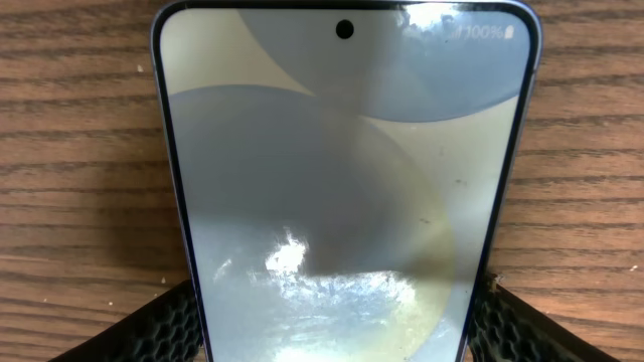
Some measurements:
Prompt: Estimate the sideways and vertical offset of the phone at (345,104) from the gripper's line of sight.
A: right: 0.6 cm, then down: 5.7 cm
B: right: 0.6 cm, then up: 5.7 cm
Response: B

